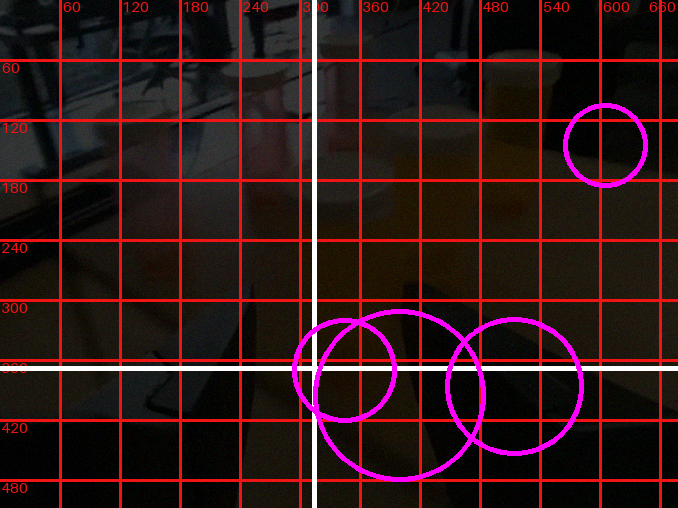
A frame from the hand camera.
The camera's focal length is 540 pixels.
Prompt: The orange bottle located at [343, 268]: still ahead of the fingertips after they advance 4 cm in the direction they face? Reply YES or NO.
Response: NO

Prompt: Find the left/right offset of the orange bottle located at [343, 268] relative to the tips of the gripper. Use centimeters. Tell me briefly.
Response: Close to 0.3 cm to the right.

